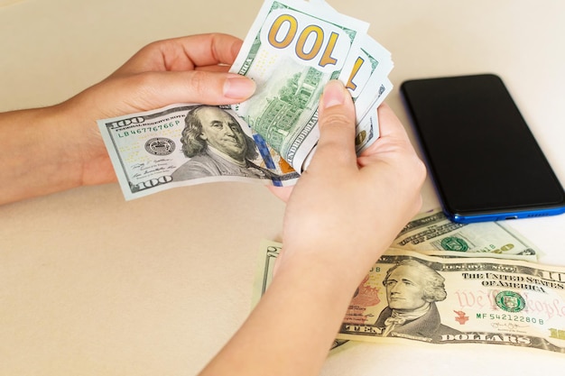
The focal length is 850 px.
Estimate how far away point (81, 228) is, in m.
0.48
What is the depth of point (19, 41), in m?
0.61
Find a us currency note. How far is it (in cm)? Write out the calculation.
Position in the image: (186, 151)
Endpoints: (105, 143), (287, 163)
Size in pixels = √((287 − 105)² + (163 − 143)²) = 183 px
Actual size ≈ 10.2 cm
Distance from the camera = focal length × actual size ÷ size in pixels = 850 × 10.2 ÷ 183 = 47.4 cm
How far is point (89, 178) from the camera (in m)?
0.50
